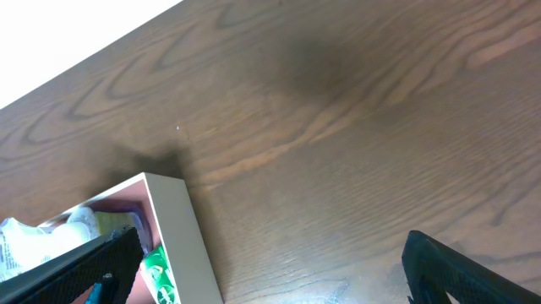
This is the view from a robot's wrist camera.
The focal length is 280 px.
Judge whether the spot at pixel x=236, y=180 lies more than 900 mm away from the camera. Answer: No.
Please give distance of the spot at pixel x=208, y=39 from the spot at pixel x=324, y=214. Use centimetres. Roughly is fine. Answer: 34 cm.
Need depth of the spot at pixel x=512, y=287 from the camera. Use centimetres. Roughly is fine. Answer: 6 cm.
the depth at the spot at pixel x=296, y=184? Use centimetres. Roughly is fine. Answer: 38 cm.
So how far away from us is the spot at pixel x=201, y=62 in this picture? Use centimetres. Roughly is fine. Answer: 46 cm.
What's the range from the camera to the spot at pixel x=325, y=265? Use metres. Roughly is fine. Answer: 0.34 m.
